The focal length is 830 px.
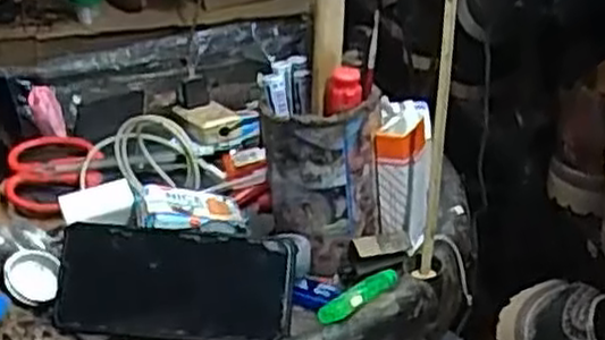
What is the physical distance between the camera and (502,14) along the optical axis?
0.809 m

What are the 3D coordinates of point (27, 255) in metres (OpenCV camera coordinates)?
(-0.209, 0.065, 0.632)

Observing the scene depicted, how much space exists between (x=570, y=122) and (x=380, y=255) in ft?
0.712

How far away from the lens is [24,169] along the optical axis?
70.8cm

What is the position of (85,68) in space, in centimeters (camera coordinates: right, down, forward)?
(-33.2, -15.5, 128.4)

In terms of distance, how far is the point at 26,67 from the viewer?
129.7 cm

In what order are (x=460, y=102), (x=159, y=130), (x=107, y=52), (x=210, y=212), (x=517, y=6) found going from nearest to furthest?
(x=210, y=212), (x=159, y=130), (x=517, y=6), (x=460, y=102), (x=107, y=52)

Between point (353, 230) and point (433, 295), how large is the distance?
7.7cm

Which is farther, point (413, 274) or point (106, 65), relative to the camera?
point (106, 65)

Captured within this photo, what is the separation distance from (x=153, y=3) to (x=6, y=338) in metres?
0.862

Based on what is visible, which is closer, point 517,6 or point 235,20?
point 517,6

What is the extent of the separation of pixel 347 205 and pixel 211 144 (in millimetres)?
196

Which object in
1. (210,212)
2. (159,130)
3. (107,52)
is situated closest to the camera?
(210,212)

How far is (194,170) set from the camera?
2.207ft

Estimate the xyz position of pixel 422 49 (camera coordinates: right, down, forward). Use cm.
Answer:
(13.4, -13.4, 93.5)

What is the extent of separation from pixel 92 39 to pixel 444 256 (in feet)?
2.765

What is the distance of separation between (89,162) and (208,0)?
0.658 meters

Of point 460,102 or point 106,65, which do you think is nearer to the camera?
point 460,102

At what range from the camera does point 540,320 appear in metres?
0.709

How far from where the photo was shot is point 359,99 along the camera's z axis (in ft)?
1.886

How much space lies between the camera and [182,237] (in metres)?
0.579

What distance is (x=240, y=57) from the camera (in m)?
1.334

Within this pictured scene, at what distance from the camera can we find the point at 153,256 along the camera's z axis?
1.888 ft
